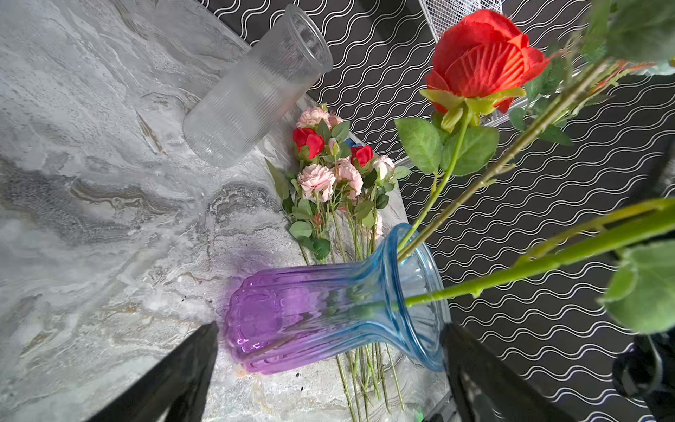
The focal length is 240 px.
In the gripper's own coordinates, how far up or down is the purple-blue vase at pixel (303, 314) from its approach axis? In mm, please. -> down by 98
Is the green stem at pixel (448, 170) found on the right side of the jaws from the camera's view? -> yes
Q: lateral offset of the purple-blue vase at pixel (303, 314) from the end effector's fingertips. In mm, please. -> left by 24
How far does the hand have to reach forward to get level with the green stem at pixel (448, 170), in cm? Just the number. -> 11.0
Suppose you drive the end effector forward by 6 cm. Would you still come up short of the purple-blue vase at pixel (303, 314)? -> yes
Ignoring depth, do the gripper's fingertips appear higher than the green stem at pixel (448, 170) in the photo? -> no
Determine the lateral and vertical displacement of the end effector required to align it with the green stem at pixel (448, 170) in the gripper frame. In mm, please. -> right by 93, up by 23
